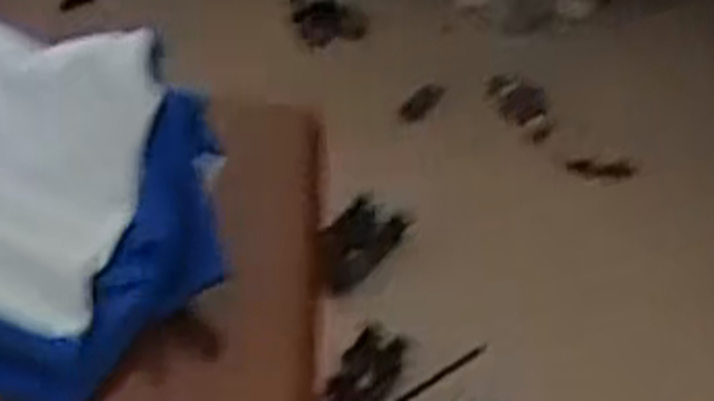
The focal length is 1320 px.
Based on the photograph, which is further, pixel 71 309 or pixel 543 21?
pixel 543 21

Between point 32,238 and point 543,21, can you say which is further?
point 543,21

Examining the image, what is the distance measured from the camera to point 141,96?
0.687 metres

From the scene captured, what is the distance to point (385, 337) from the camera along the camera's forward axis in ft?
4.504

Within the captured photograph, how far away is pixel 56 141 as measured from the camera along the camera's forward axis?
2.232ft

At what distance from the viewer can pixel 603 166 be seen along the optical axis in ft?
5.639

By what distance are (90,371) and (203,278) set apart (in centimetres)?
9.3

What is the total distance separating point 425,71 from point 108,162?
4.333ft

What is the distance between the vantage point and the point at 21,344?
0.623 meters

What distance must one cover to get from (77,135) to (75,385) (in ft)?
0.434

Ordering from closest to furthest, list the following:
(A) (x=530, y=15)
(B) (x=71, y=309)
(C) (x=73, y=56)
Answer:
(B) (x=71, y=309) < (C) (x=73, y=56) < (A) (x=530, y=15)

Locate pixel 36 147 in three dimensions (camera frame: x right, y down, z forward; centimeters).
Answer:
(-16.7, -2.8, 67.8)

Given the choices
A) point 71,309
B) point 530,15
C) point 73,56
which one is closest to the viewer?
point 71,309

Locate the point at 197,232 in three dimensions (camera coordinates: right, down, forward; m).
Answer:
(-0.087, 0.017, 0.714)

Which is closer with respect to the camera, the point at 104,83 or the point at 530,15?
the point at 104,83

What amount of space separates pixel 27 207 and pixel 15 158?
0.029m

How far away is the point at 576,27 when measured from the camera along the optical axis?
1989 mm

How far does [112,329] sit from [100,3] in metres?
1.314

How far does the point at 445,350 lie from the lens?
1.418 m

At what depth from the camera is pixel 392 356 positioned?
1371mm

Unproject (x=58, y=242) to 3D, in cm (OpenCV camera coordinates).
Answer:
(-15.1, 2.1, 66.1)

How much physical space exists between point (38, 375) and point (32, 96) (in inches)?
5.80

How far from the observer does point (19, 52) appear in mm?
691
